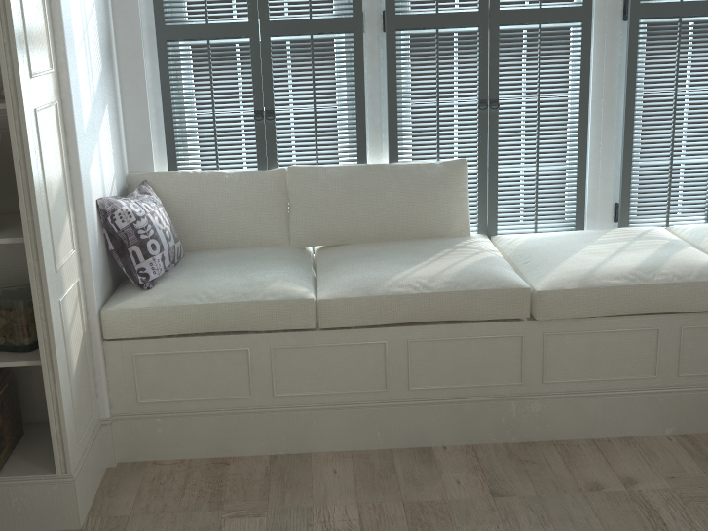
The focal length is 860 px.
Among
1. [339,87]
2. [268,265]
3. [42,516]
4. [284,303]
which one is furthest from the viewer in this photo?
[339,87]

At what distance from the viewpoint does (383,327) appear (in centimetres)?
316

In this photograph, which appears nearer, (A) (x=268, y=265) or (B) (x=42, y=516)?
(B) (x=42, y=516)

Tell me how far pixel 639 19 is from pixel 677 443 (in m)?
1.72

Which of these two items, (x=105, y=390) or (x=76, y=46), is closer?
(x=76, y=46)

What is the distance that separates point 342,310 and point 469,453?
726 millimetres

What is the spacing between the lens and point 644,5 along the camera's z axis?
3.62 m

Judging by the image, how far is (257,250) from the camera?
3.58 meters

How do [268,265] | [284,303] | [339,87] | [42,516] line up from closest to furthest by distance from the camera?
[42,516] → [284,303] → [268,265] → [339,87]

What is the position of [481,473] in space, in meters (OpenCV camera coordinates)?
(0.45, 0.74, 3.12)

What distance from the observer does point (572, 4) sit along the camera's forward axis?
3.60m

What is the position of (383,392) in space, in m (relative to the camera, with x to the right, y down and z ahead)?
(0.11, 0.47, 3.24)

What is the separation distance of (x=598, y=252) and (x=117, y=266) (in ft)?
6.23

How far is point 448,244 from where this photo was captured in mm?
3589

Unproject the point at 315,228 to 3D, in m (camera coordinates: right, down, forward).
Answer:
(-0.17, -0.16, 3.65)

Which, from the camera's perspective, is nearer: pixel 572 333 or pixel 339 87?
pixel 572 333

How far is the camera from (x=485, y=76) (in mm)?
3664

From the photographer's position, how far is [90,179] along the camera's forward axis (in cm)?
303

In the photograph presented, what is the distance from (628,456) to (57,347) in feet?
6.70

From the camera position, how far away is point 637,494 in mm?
2967

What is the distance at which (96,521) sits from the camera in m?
2.87

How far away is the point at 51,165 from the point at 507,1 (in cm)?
199

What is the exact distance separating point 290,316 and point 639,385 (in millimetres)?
1330
